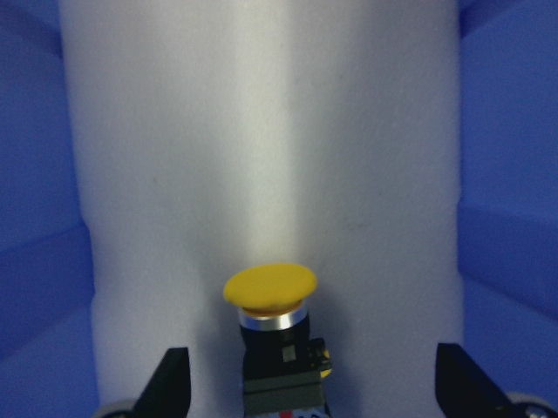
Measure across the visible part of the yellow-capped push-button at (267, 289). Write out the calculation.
Actual size ≈ 3.9 cm
Edge pixels: (224, 289), (314, 289)
Size in pixels = 314 - 224 = 90 px
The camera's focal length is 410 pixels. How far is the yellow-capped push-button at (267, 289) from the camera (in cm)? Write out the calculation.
Depth = focal length × actual size / size in pixels = 410 × 3.9 / 90 = 17.8 cm
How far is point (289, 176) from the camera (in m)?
0.18
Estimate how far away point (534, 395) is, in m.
0.14
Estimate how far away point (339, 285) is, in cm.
19.1
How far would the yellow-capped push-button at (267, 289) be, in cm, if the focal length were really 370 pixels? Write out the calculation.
Depth = focal length × actual size / size in pixels = 370 × 3.9 / 90 = 16.0 cm
